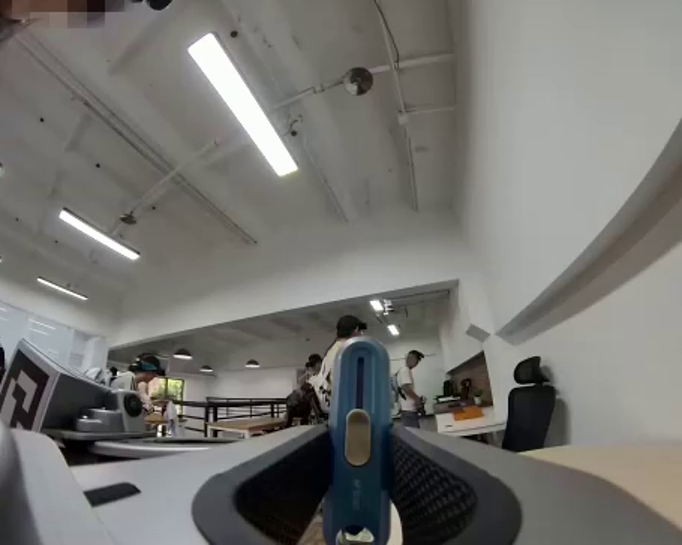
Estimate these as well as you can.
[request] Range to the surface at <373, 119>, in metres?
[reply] I'd say 1.948 metres.
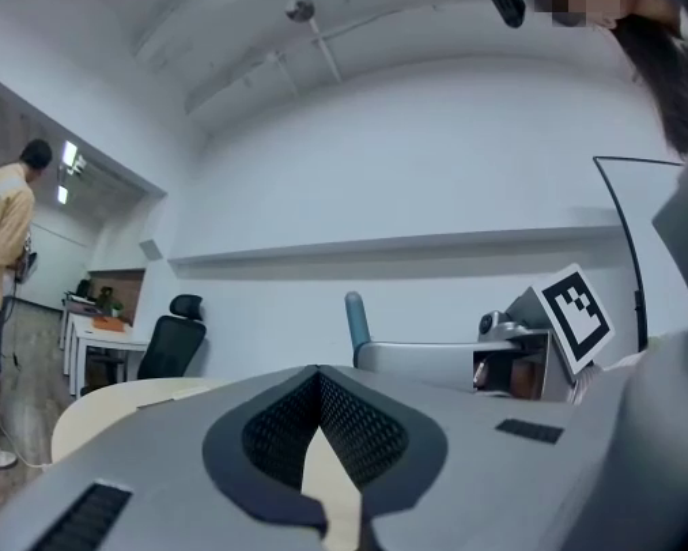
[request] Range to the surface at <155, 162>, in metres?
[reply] I'd say 1.355 metres.
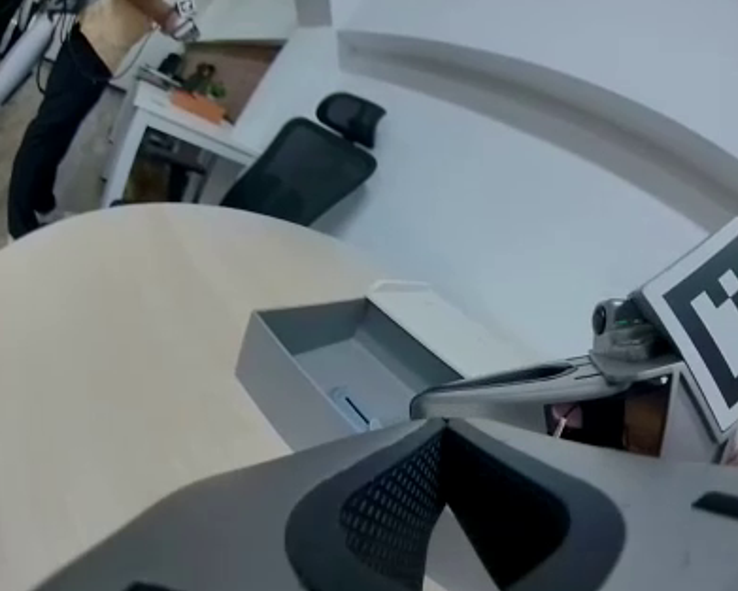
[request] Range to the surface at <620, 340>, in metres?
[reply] I'd say 0.096 metres.
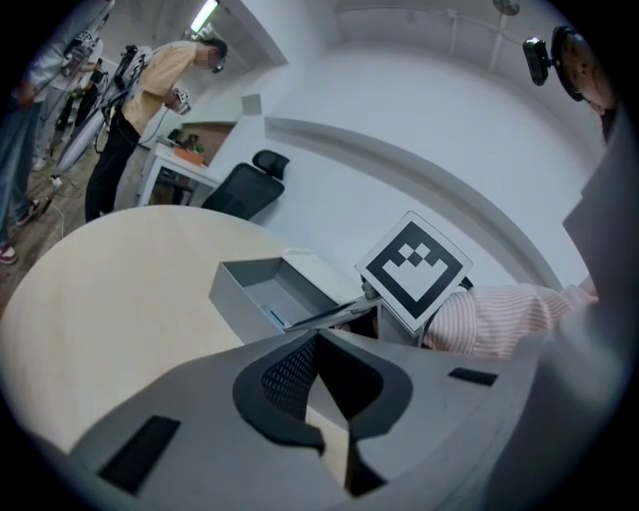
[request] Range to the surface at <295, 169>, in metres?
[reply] I'd say 1.097 metres.
